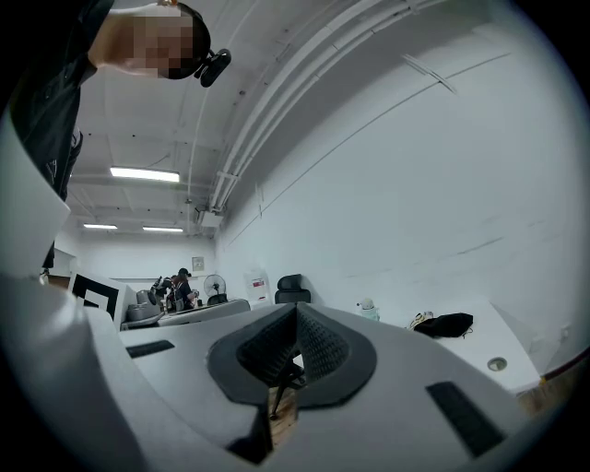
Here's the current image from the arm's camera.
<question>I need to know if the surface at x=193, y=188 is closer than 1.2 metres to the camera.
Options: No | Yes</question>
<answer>No</answer>
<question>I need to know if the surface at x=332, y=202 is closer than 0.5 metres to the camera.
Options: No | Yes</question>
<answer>No</answer>
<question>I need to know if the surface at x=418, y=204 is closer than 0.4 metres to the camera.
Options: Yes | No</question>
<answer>No</answer>
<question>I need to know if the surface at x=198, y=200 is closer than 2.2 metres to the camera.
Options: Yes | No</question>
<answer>No</answer>
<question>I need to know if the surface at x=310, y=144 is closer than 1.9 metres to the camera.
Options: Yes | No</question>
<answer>Yes</answer>
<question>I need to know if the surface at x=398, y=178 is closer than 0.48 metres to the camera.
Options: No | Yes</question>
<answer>No</answer>
